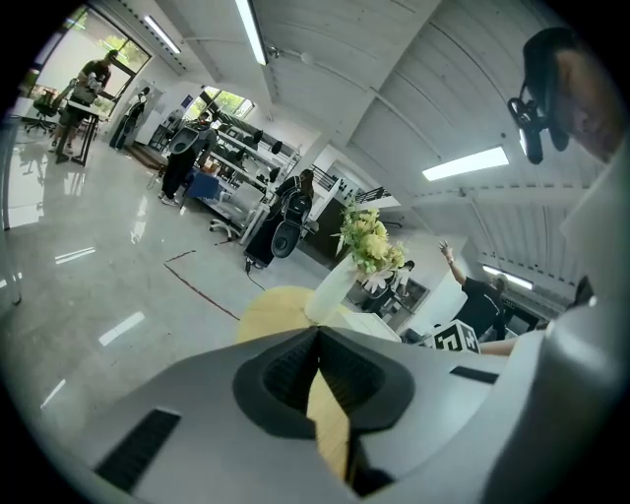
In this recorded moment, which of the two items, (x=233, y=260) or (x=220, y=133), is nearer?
(x=233, y=260)

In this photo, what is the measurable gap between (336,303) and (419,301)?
333.2 cm

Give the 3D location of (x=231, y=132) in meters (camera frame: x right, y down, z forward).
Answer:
(-1.592, -2.347, 2.174)

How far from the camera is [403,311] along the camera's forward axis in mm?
2788

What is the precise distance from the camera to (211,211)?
8.353ft

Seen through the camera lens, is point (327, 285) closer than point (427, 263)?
Yes

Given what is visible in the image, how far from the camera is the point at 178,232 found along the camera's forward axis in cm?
136.0

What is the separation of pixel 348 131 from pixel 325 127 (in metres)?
0.669

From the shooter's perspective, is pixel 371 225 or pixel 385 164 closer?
pixel 371 225

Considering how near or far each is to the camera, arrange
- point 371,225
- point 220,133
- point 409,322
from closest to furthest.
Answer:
1. point 371,225
2. point 220,133
3. point 409,322

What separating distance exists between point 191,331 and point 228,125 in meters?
3.469

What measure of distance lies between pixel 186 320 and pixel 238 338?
36.32 inches

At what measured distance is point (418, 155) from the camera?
1828 mm

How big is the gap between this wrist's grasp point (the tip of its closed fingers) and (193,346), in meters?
1.000

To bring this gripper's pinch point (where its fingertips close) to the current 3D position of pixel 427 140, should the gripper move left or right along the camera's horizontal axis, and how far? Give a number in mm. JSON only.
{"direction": "right", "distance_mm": 1546}

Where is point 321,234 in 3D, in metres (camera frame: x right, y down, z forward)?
(0.274, -0.732, 5.714)

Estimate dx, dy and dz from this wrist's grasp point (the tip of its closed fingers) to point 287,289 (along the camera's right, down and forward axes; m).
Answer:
(-0.089, 0.058, 0.334)

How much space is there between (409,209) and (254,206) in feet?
11.049

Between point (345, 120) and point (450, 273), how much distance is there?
3705 millimetres

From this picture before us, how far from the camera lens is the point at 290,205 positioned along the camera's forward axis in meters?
1.707

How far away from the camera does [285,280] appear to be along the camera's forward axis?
2238 mm

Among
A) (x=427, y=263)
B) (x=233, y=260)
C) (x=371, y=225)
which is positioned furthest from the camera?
(x=427, y=263)

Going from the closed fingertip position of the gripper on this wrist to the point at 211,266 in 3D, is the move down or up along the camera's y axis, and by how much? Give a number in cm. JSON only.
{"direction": "down", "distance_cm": 7.7}

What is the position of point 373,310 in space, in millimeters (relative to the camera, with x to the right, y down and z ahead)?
(1344, 1297, 3118)

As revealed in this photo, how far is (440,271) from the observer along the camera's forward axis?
265.5 cm

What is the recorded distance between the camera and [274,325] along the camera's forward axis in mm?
281

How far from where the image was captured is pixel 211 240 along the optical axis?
1735 mm
